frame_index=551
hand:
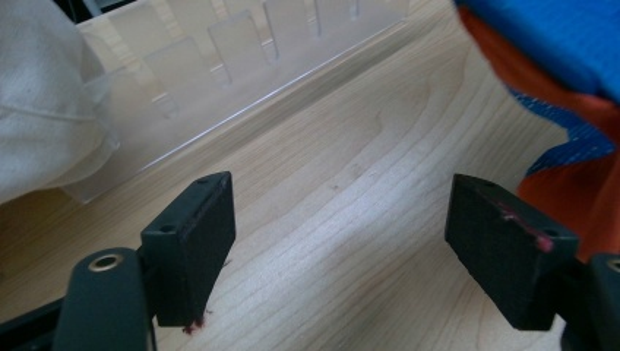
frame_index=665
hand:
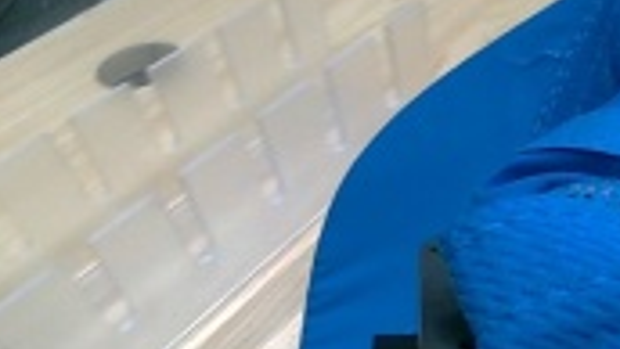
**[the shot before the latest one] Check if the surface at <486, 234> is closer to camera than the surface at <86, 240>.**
Yes.

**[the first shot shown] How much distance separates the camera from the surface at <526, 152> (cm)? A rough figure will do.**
About 22cm.

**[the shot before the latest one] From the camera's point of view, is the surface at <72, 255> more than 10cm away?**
Yes.

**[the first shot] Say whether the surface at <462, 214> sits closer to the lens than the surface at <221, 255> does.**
No.

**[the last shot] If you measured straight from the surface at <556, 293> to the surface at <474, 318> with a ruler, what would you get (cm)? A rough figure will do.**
About 1cm.

